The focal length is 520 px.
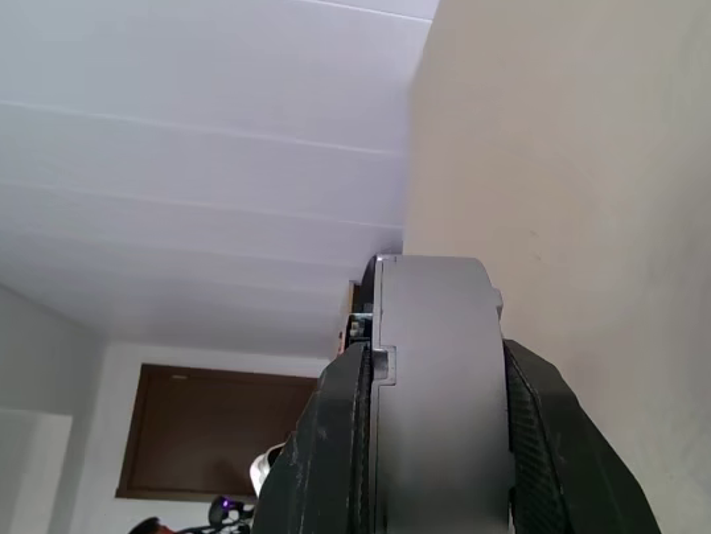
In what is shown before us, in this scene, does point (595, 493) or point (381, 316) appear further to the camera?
point (381, 316)

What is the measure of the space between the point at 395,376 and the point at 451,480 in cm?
1.8

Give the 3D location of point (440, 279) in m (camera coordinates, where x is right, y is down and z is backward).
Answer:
(0.016, 0.002, -0.099)

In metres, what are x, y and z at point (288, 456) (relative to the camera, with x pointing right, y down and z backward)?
(-0.009, 0.025, -0.069)

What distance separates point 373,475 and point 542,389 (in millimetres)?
29

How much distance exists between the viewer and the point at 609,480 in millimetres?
64

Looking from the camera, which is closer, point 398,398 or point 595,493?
point 595,493

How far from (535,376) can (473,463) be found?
1.7cm

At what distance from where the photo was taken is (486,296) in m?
0.096

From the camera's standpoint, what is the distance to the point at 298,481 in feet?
0.213

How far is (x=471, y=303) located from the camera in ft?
0.311

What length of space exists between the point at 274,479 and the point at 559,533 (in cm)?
3.6

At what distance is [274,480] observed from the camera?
0.066m

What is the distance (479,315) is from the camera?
93 mm

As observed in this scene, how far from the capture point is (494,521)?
0.078 metres

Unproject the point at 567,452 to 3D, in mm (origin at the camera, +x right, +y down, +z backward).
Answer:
(28, 25, -67)

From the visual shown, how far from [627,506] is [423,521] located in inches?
1.18

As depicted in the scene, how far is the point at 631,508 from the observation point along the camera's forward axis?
0.200 feet

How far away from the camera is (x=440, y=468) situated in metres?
0.078
